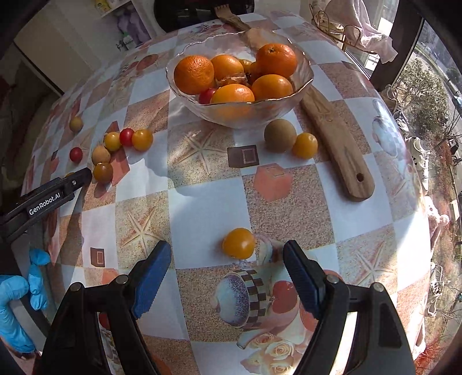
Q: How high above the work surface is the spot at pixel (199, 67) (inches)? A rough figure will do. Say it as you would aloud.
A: two inches
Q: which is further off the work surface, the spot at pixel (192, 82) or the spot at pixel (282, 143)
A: the spot at pixel (192, 82)
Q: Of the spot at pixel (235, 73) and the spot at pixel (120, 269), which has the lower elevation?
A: the spot at pixel (120, 269)
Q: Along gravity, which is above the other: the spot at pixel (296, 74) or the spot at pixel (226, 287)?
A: the spot at pixel (296, 74)
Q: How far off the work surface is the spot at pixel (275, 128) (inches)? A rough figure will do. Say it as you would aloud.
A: one inch
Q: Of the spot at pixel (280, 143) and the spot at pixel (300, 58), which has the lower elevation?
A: the spot at pixel (280, 143)
